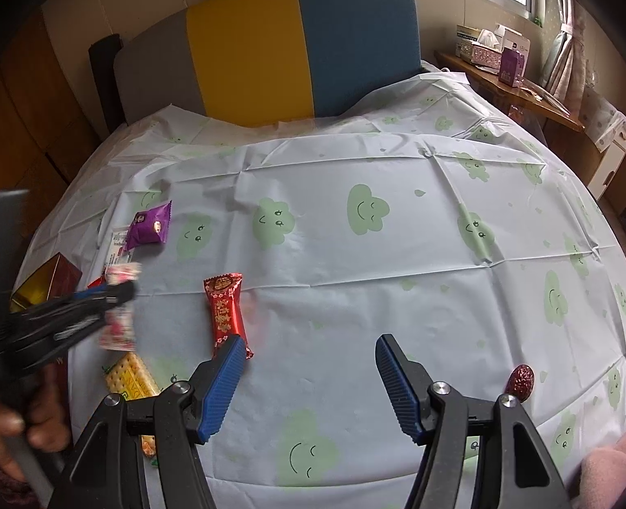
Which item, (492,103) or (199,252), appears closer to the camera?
(199,252)

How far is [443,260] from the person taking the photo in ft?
0.69

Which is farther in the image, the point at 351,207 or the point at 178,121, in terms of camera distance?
the point at 178,121

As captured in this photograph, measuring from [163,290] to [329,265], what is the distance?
0.17m

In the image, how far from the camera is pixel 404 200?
0.26 metres

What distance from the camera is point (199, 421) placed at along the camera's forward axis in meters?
0.06

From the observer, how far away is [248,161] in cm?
31.9

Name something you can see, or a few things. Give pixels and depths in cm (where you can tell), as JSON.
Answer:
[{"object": "red date", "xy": [521, 378]}, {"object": "long red bar", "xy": [226, 311], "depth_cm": 18.9}]

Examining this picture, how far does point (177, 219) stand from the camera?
27.3cm

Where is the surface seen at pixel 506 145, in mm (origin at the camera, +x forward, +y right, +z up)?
(336, 364, 212)

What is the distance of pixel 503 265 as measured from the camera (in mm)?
199

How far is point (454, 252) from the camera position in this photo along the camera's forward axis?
0.703 feet

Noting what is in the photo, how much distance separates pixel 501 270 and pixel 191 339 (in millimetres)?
300

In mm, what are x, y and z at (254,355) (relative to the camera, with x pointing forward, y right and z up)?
(182, -46, -79)

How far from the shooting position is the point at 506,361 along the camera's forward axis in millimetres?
151

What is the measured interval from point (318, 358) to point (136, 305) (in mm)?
197

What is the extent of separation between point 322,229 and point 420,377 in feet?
0.60

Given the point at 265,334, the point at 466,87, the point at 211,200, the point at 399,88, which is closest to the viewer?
the point at 265,334
